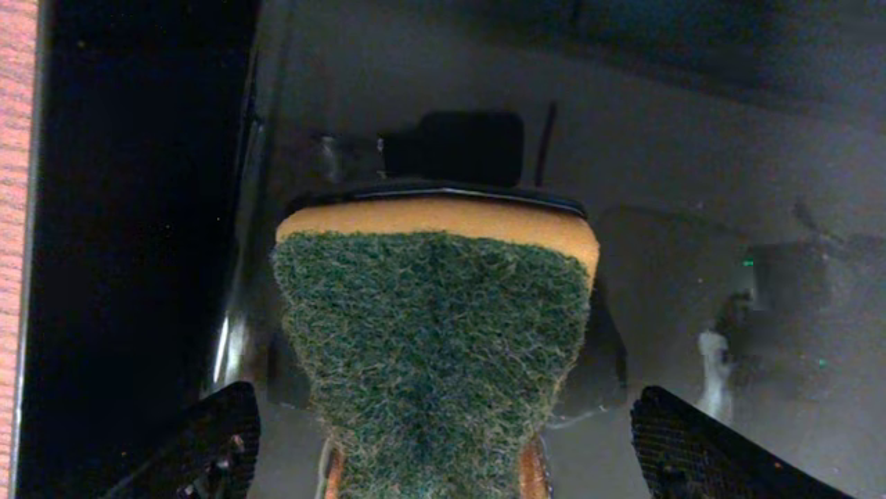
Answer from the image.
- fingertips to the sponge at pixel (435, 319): 2.7 centimetres.
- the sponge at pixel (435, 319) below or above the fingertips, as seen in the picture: Above.
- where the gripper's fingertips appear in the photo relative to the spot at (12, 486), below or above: Above.
